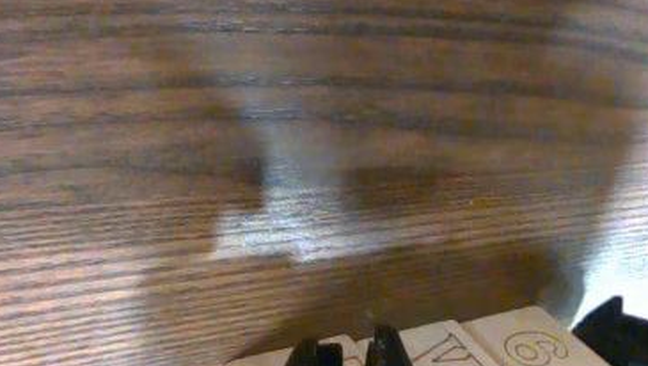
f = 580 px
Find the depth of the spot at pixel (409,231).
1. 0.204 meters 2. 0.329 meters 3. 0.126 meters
3
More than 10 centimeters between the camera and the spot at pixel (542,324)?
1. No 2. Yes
2
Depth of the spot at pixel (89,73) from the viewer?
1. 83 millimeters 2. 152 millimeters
1
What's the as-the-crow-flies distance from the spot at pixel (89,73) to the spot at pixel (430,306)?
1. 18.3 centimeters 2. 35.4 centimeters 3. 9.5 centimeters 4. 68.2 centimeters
3
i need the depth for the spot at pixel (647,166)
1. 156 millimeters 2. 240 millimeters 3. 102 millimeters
1
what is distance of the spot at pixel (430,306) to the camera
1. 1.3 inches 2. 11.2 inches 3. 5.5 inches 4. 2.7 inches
3
